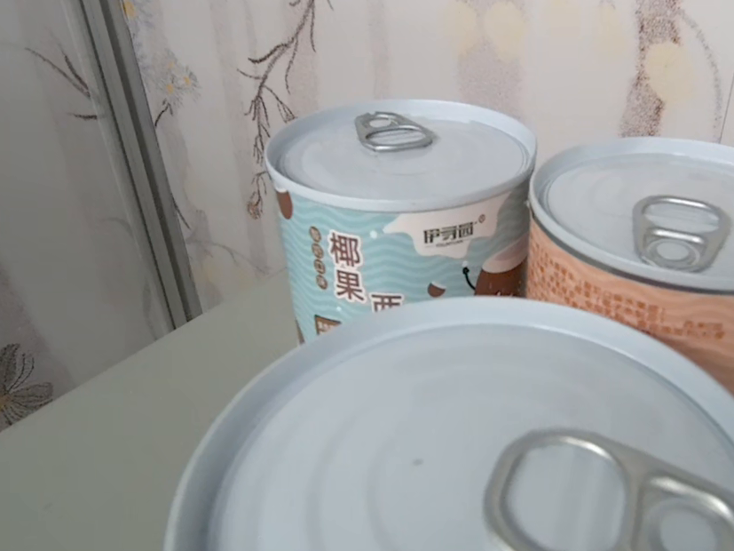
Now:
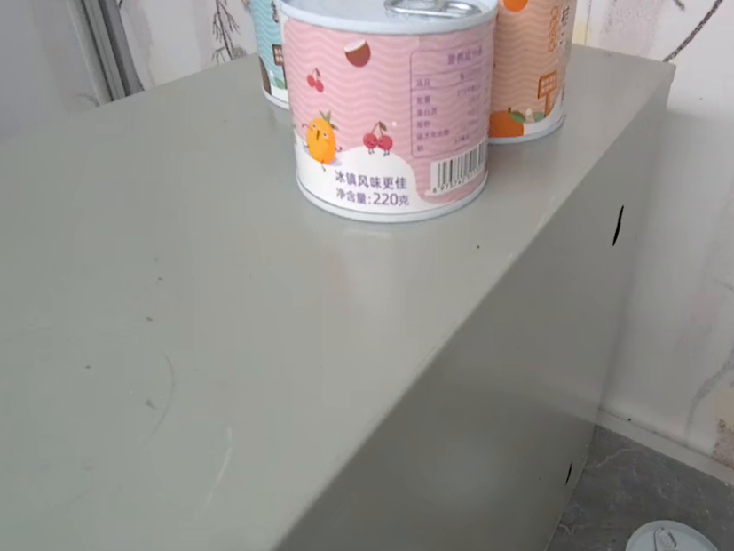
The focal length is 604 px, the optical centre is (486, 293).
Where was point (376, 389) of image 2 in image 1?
out of view
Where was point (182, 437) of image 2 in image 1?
out of view
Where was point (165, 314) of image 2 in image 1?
out of view
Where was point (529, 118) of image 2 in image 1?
out of view
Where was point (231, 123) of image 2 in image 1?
hidden
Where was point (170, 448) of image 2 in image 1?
out of view
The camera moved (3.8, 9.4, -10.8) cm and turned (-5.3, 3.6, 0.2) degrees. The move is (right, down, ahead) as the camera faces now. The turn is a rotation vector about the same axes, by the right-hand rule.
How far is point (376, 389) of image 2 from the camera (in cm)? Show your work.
Same point in image 1: out of view, so can't triangulate
Estimated depth ~ 15.1 cm
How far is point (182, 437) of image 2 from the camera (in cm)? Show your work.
Same point in image 1: out of view, so can't triangulate
Estimated depth ~ 13.7 cm
